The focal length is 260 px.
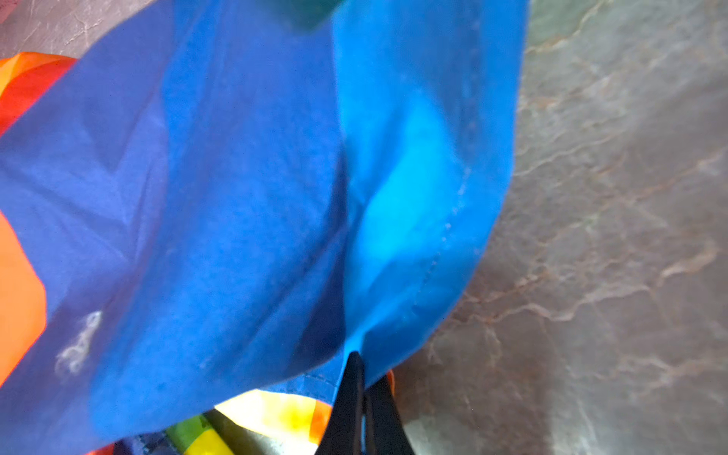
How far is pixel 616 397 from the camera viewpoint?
0.07m

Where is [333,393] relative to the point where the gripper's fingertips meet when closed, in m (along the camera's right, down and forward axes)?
(-0.009, 0.013, 0.007)

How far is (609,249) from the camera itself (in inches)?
3.05

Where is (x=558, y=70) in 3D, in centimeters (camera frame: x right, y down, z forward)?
(6.8, -4.8, 8.7)

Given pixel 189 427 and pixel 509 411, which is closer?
pixel 509 411

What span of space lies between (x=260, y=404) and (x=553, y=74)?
0.17 metres

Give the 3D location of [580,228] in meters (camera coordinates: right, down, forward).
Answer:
(0.070, 0.002, 0.081)

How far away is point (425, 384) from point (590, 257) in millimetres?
67

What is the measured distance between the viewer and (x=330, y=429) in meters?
0.06

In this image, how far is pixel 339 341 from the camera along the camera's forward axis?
0.339ft

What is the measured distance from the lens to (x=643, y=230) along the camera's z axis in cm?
7.5

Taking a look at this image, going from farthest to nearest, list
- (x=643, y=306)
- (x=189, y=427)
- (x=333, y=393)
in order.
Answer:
(x=189, y=427), (x=333, y=393), (x=643, y=306)

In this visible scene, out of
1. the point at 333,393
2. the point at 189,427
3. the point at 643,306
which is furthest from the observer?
the point at 189,427

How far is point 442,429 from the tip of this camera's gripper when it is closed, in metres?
0.04

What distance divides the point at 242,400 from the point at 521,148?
148 mm

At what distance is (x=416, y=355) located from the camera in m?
0.10

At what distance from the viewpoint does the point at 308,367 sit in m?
0.11

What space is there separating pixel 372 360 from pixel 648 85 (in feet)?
0.39

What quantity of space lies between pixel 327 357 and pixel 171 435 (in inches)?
3.56

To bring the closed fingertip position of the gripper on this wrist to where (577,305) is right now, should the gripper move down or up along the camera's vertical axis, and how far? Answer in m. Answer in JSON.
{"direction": "up", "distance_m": 0.026}

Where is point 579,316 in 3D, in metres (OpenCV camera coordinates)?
(0.068, 0.027, 0.079)

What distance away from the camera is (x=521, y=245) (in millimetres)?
86

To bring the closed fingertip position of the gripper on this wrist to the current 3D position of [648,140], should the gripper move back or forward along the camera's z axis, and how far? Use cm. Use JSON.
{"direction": "back", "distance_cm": 1.8}

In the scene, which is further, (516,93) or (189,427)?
(189,427)

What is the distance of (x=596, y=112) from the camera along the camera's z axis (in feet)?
0.27

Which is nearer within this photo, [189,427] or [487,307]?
[487,307]
